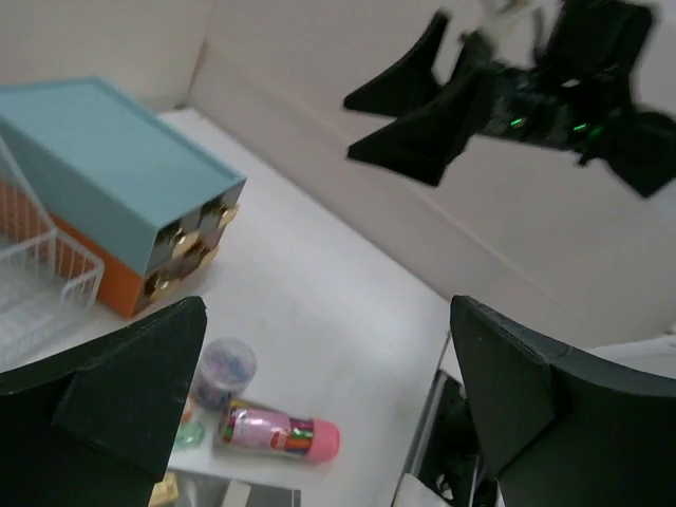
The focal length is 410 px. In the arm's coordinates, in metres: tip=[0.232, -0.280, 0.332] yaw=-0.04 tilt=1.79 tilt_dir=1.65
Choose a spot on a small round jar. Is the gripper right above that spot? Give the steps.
Small round jar: at (224, 370)
Spot straight below the gripper: below the image
Error right in the image ≈ 0.009 m
Error up in the image ≈ 0.170 m
Image right, in the arm's axes = (cos(yaw), sin(yaw)) = (cos(-0.04), sin(-0.04)) = (0.999, -0.040)
Image up, in the arm's axes = (-sin(yaw), cos(yaw)) = (0.040, 0.999)
Move = error right · image right + error up · image up = 0.009 · (0.999, -0.040) + 0.170 · (0.040, 0.999) = (0.016, 0.169) m
Target = tip + move = (0.232, -0.280) + (0.016, 0.169) = (0.248, -0.111) m
Distance to move = √(0.016² + 0.169²) = 0.170 m
Lined up (within 0.02 m)? 0.170 ≥ 0.02, so no
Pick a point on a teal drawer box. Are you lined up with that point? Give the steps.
Teal drawer box: at (117, 170)
Spot straight below the gripper: below the image
Error right in the image ≈ -0.163 m
Error up in the image ≈ 0.278 m
Image right, in the arm's axes = (cos(yaw), sin(yaw)) = (cos(-0.04), sin(-0.04)) = (0.999, -0.040)
Image up, in the arm's axes = (-sin(yaw), cos(yaw)) = (0.040, 0.999)
Move = error right · image right + error up · image up = -0.163 · (0.999, -0.040) + 0.278 · (0.040, 0.999) = (-0.152, 0.284) m
Target = tip + move = (0.232, -0.280) + (-0.152, 0.284) = (0.080, 0.004) m
Distance to move = √((-0.152)² + 0.284²) = 0.322 m
Lined up (within 0.02 m)? 0.322 ≥ 0.02, so no
